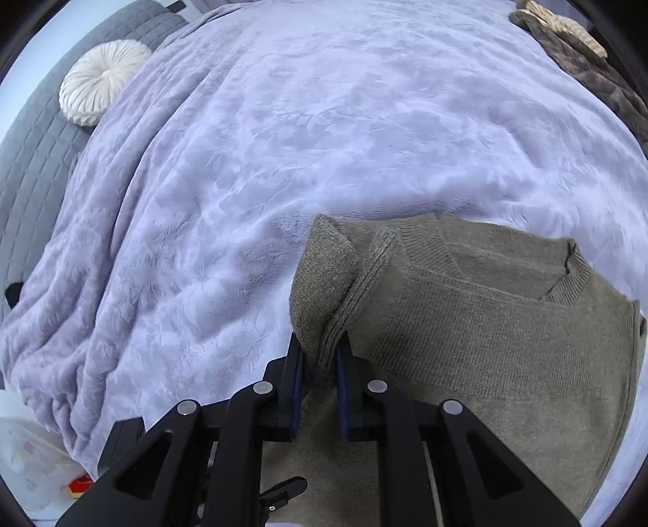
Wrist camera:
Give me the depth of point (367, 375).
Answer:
Point (367, 375) sits about 8.2 centimeters away.
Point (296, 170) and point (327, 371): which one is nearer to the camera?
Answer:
Point (327, 371), it seems.
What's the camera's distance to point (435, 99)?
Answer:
20.9 centimeters.
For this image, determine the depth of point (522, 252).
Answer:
Around 12.7 centimeters.
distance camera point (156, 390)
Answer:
About 22.9 centimeters from the camera.
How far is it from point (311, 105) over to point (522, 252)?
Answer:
About 28.3 centimeters, straight-line.
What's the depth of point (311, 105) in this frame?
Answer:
Approximately 26.2 centimeters.
